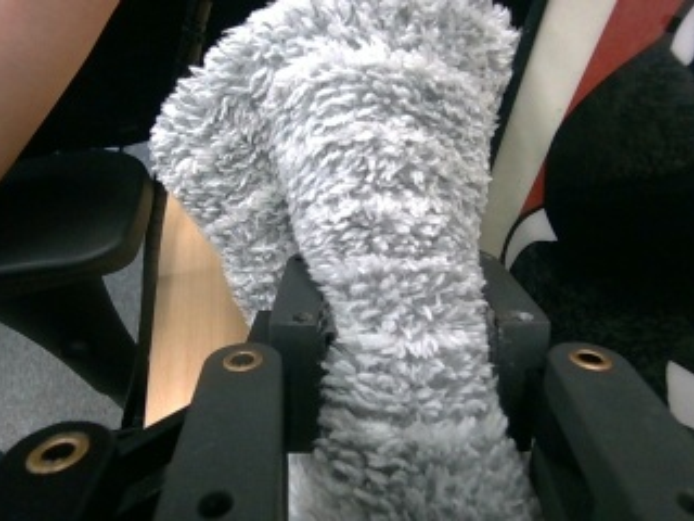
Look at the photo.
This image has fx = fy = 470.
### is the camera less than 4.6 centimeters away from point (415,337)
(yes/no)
No

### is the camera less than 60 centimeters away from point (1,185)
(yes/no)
Yes

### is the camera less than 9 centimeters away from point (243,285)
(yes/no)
No

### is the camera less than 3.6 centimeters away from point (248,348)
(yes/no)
No

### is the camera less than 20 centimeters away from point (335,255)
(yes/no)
Yes

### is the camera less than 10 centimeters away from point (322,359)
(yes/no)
Yes

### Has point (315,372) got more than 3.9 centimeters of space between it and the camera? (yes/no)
Yes

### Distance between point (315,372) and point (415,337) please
Roughly 2 centimeters

